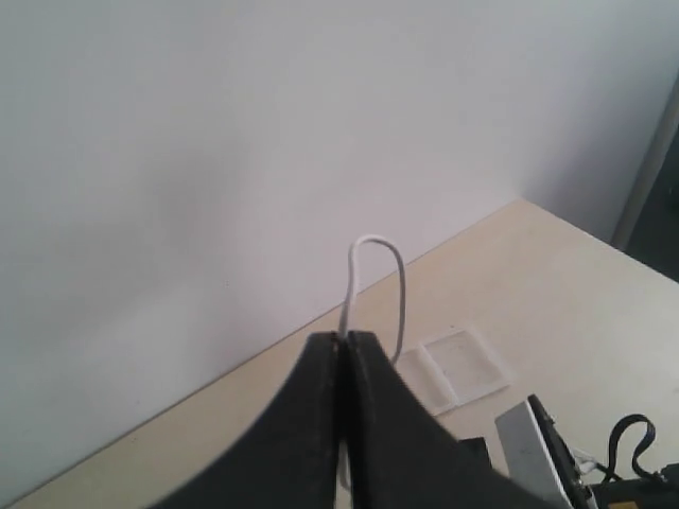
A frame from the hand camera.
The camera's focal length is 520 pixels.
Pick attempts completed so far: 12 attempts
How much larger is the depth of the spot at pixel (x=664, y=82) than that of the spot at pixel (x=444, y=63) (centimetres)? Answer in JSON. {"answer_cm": 51.1}
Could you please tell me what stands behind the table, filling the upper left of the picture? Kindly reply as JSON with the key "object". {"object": "wall"}
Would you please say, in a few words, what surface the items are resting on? A light tan, wood-like tabletop.
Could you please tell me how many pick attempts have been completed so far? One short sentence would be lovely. So far, 12 attempts have been completed.
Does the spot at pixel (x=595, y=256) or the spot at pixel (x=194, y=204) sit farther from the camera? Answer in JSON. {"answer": "spot at pixel (x=595, y=256)"}
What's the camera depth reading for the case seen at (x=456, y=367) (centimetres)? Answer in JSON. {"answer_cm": 76.8}
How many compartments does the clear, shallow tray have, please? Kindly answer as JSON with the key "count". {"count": 2}
